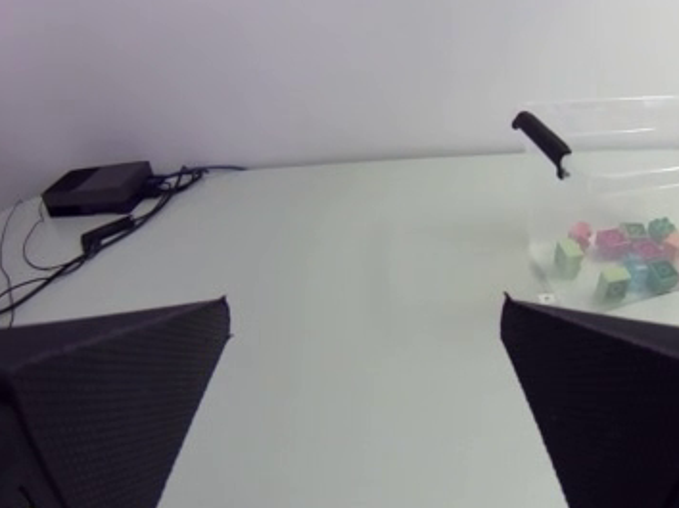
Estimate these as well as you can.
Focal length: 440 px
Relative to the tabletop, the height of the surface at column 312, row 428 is 0.000 m.
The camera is 0.331 m above the tabletop.
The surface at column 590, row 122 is 0.155 m above the tabletop.
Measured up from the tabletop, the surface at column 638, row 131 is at 0.138 m.
